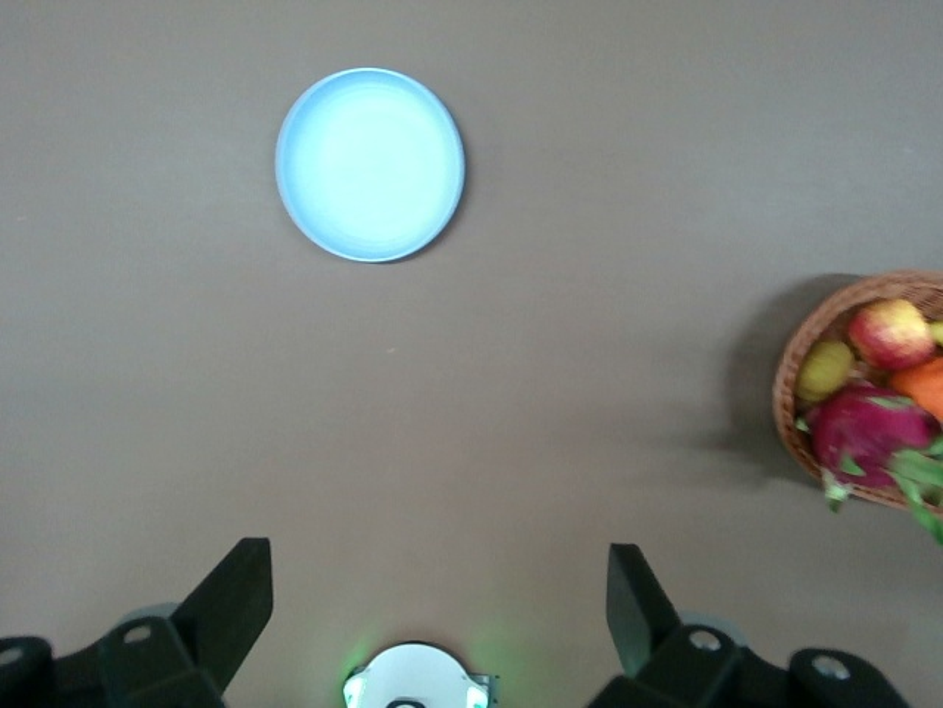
> For a product photo, which of the light blue plate located at (369, 154) or the yellow-green fruit located at (827, 368) would need the bigger light tent?
The light blue plate
> Would a gripper starting at the right edge of the image have less or more risk of hitting the yellow-green fruit located at (827, 368) than one at the left edge?
More
